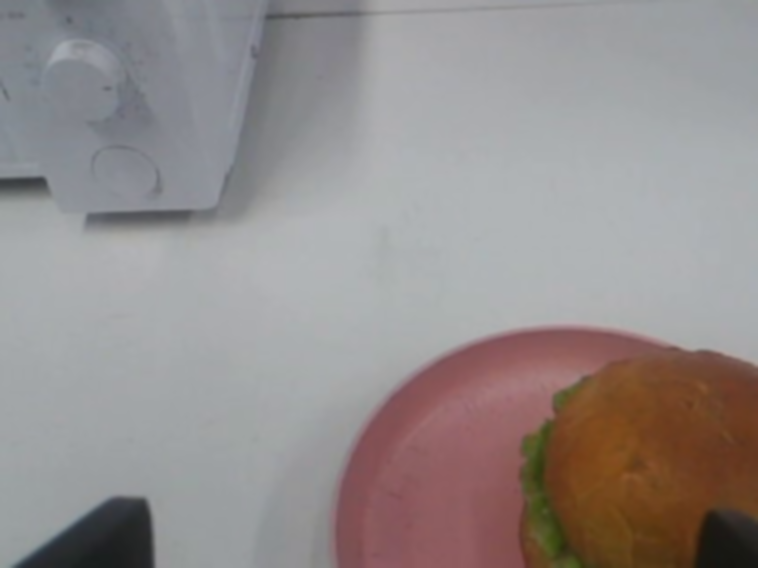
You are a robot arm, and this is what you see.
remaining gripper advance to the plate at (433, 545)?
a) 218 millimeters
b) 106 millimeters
a
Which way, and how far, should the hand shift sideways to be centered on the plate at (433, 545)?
Right 5 millimeters
